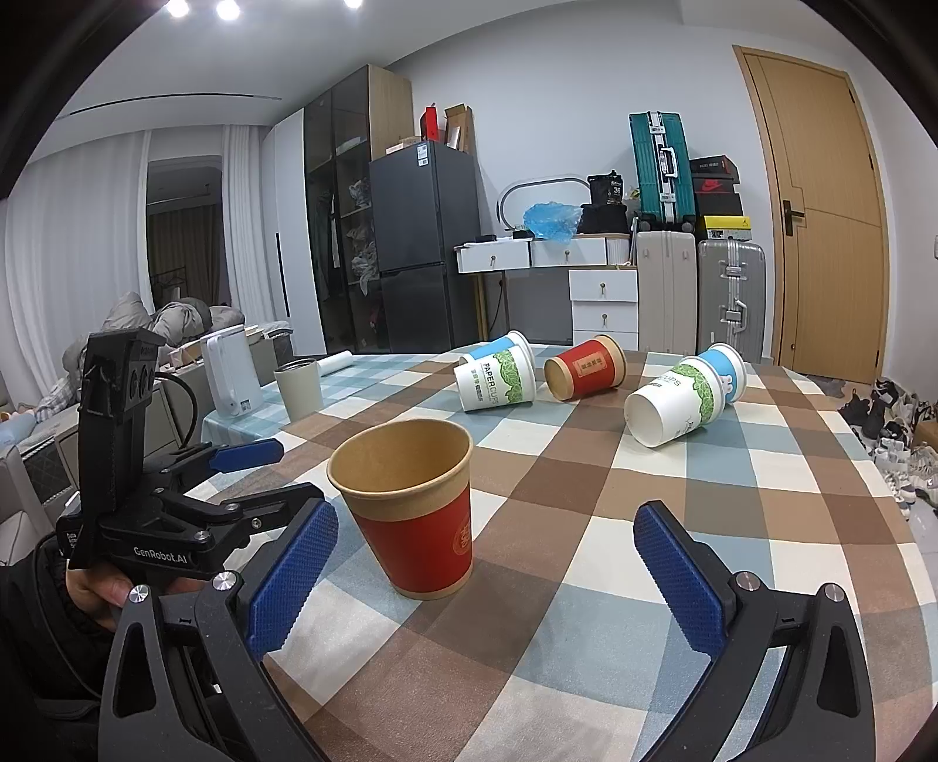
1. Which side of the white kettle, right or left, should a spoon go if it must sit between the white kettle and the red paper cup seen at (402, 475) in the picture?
Right
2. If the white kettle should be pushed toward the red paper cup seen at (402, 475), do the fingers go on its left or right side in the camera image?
Left
